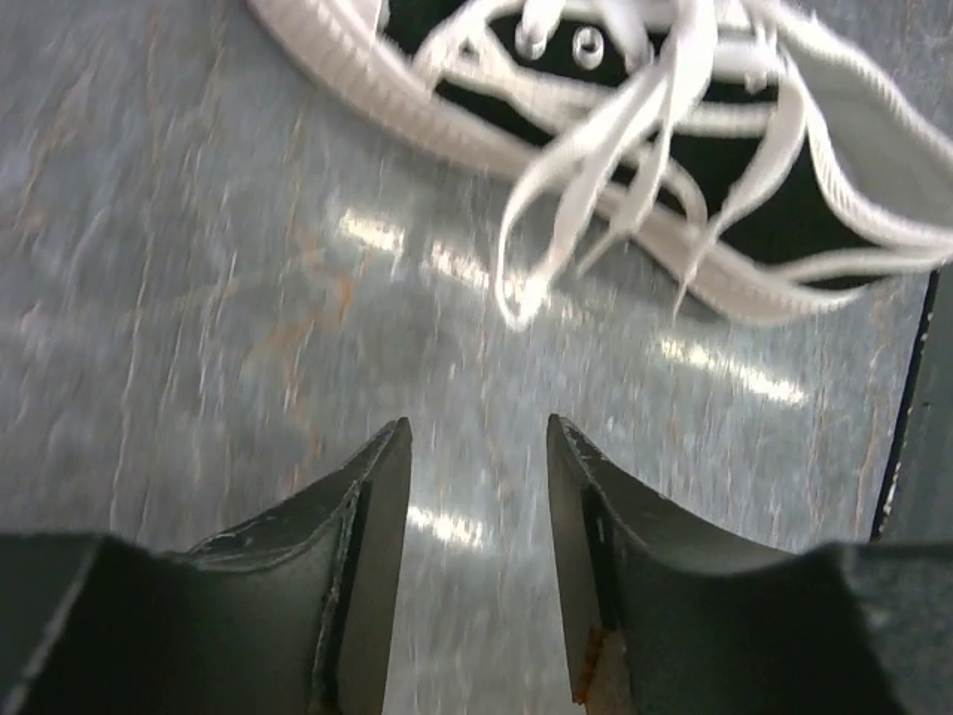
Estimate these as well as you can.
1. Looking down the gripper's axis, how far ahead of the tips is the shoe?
6.8 centimeters
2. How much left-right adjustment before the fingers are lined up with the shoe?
7.2 centimeters right
